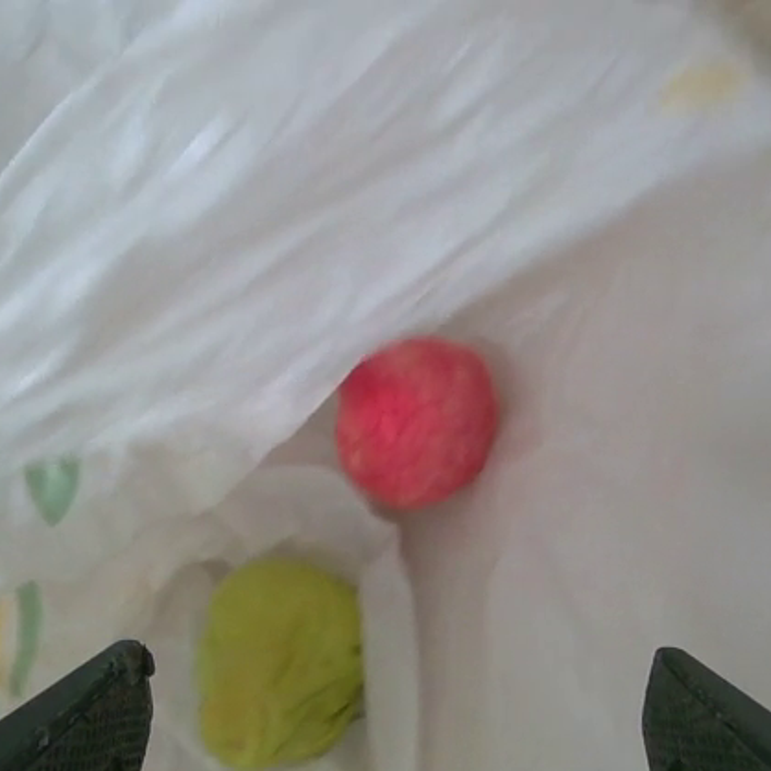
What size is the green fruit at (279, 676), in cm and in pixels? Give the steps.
True span ≈ 7.0 cm
Edge pixels: (273, 559), (284, 761)
Span in pixels = sqrt((284 - 273)^2 + (761 - 559)^2) = 202 px
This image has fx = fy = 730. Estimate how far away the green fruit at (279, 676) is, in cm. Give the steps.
Depth = focal length * true span / span in pixels = 730 * 7.0 / 202 = 25.3 cm
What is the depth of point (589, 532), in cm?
24.7
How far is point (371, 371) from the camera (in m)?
0.264
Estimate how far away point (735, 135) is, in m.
0.270
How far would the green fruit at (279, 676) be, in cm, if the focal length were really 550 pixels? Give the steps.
Depth = focal length * true span / span in pixels = 550 * 7.0 / 202 = 19.1 cm
